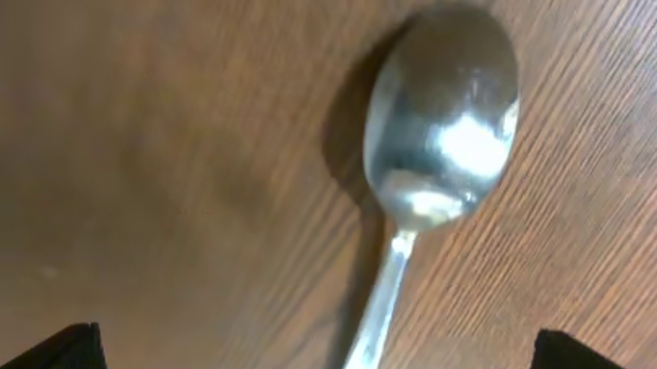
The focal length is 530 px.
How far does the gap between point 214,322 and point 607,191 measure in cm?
14.2

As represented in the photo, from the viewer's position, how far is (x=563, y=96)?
15.5 cm

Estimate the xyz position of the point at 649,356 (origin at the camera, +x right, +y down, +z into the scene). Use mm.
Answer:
(111, 59, 186)

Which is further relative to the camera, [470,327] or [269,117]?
[470,327]

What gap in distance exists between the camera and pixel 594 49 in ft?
0.490

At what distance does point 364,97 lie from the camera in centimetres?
16.0

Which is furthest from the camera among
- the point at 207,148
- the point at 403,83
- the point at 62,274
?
the point at 62,274

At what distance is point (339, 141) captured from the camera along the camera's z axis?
0.545ft

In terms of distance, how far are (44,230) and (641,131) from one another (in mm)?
201

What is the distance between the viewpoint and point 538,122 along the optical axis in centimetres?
15.9

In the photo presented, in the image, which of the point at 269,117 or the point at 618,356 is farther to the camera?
the point at 618,356

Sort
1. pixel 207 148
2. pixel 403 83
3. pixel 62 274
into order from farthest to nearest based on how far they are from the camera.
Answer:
pixel 62 274 > pixel 207 148 > pixel 403 83

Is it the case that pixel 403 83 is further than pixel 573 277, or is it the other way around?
pixel 573 277

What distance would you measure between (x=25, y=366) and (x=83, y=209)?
11.8 centimetres

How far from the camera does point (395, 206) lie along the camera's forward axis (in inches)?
6.19

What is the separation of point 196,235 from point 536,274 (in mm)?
116

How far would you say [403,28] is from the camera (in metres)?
0.151

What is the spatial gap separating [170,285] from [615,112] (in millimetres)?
158

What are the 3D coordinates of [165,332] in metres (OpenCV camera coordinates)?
(-0.062, 0.056, 0.200)

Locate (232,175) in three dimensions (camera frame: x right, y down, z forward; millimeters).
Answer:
(-32, -3, 173)

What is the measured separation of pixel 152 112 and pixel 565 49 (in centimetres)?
12.7

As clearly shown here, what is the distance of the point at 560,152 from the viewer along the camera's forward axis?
0.530ft

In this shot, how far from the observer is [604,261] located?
174mm
